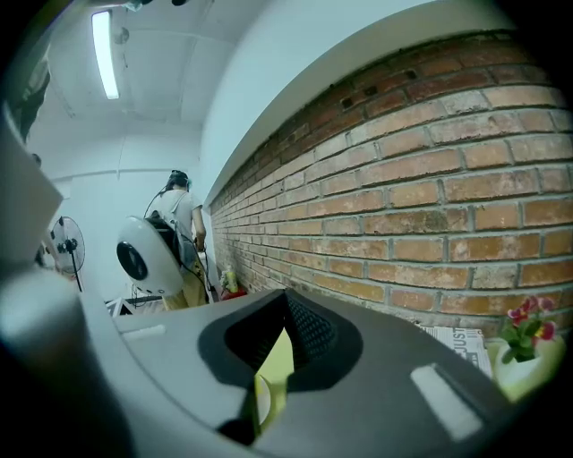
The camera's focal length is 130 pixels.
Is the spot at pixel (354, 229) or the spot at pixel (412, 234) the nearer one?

the spot at pixel (412, 234)

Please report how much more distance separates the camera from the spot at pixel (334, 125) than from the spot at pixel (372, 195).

4.8 cm

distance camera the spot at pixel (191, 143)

198.2 cm

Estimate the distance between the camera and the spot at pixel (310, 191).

44.4 cm

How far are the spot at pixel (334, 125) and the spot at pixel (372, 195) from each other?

24.2 cm

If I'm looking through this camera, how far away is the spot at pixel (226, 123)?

72.4 cm

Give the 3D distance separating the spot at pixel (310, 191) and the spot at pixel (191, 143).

279.7 cm

